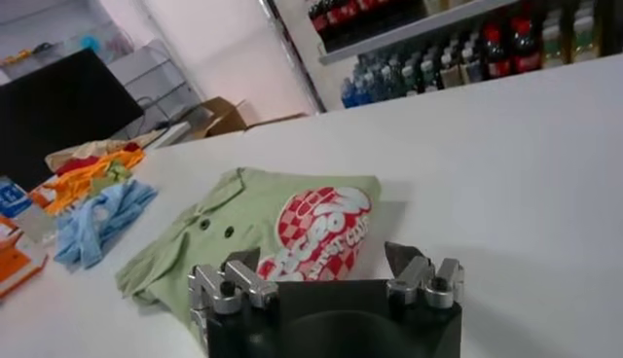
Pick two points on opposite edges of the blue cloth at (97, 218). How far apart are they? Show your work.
Physical size ≈ 19.9 cm
Edge pixels: (60, 262), (130, 181)
Size in pixels = √((130 - 60)² + (262 - 181)²) = 107 px
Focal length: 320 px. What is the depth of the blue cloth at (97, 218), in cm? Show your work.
Depth = focal length · physical size / size in pixels = 320 · 19.9 / 107 = 59.5 cm
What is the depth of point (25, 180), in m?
1.165
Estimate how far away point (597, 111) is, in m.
0.275
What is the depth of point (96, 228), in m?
0.591
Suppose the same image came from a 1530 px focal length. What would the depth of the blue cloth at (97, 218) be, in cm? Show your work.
Depth = focal length · physical size / size in pixels = 1530 · 19.9 / 107 = 284.6 cm
